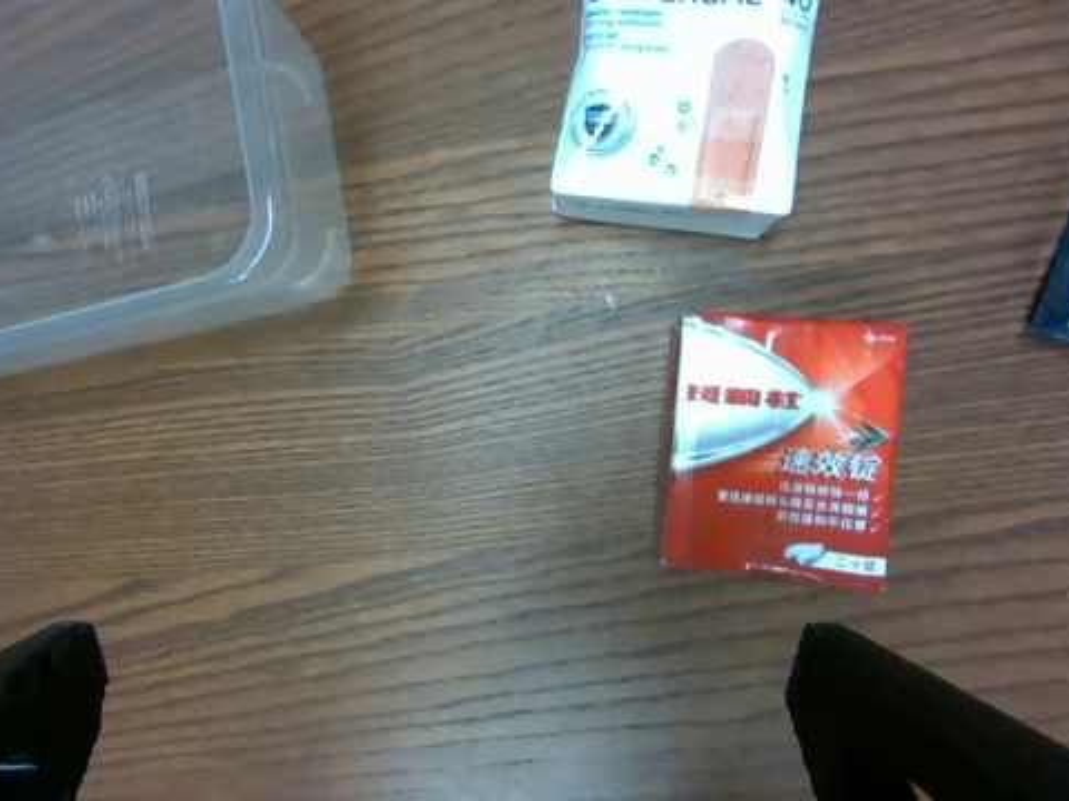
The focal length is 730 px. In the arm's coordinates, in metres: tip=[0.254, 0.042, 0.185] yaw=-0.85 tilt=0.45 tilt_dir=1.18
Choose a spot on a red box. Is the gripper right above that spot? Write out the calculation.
Red box: at (787, 401)
Spot straight below the gripper: (542, 475)
Error right in the picture ≈ 0.081 m
Error up in the picture ≈ 0.031 m
Picture right, in the arm's axes = (cos(yaw), sin(yaw)) = (cos(-0.85), sin(-0.85)) = (0.660, -0.751)
Picture up, in the arm's axes = (-sin(yaw), cos(yaw)) = (0.751, 0.660)
Move = error right × picture right + error up × picture up = 0.081 × (0.660, -0.751) + 0.031 × (0.751, 0.660) = (0.077, -0.040) m
Target = tip + move = (0.254, 0.042) + (0.077, -0.040) = (0.331, 0.002) m
Length of the move = √(0.077² + (-0.040)²) = 0.087 m
Lined up (within 0.02 m)? 0.087 ≥ 0.02, so no
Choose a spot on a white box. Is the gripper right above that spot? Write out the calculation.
White box: at (678, 147)
Spot straight below the gripper: (542, 475)
Error right in the picture ≈ 0.046 m
Error up in the picture ≈ 0.114 m
Picture right, in the arm's axes = (cos(yaw), sin(yaw)) = (cos(-0.85), sin(-0.85)) = (0.660, -0.751)
Picture up, in the arm's axes = (-sin(yaw), cos(yaw)) = (0.751, 0.660)
Move = error right × picture right + error up × picture up = 0.046 × (0.660, -0.751) + 0.114 × (0.751, 0.660) = (0.116, 0.041) m
Target = tip + move = (0.254, 0.042) + (0.116, 0.041) = (0.370, 0.083) m
Length of the move = √(0.116² + 0.041²) = 0.123 m
Lined up (within 0.02 m)? 0.123 ≥ 0.02, so no
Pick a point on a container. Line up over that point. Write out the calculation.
Container: at (70, 152)
Spot straight below the gripper: (542, 475)
Error right in the picture ≈ -0.220 m
Error up in the picture ≈ 0.142 m
Picture right, in the arm's axes = (cos(yaw), sin(yaw)) = (cos(-0.85), sin(-0.85)) = (0.660, -0.751)
Picture up, in the arm's axes = (-sin(yaw), cos(yaw)) = (0.751, 0.660)
Move = error right × picture right + error up × picture up = -0.220 × (0.660, -0.751) + 0.142 × (0.751, 0.660) = (-0.039, 0.259) m
Target = tip + move = (0.254, 0.042) + (-0.039, 0.259) = (0.215, 0.301) m
Length of the move = √((-0.039)² + 0.259²) = 0.262 m
Lined up to begin with (within 0.02 m)? 0.262 ≥ 0.02, so no
